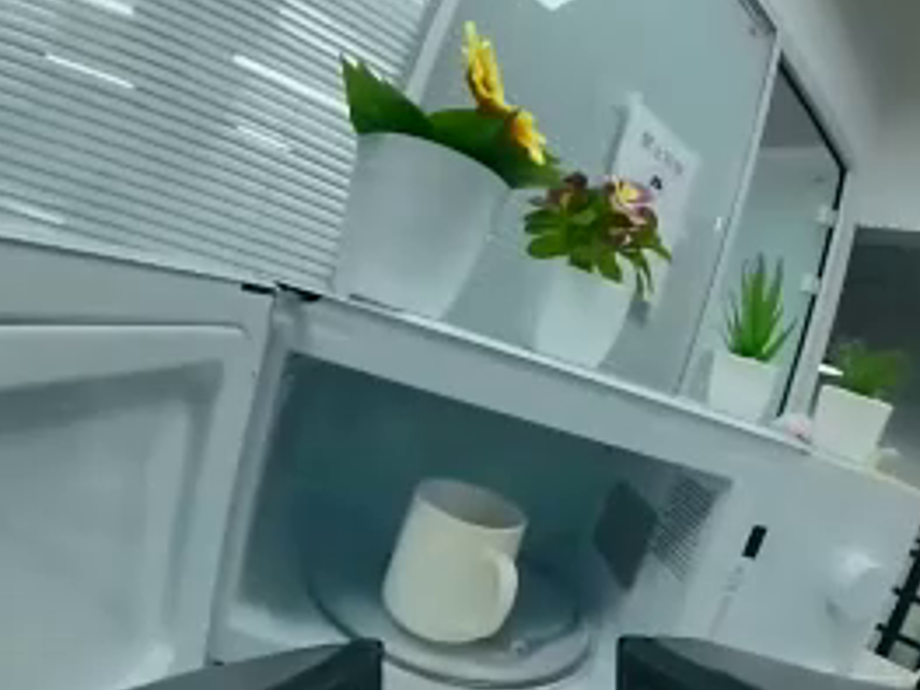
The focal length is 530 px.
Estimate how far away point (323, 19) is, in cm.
76.4
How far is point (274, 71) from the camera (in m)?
0.75
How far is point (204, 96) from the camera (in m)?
0.69
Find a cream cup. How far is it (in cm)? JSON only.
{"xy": [453, 565], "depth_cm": 32.3}
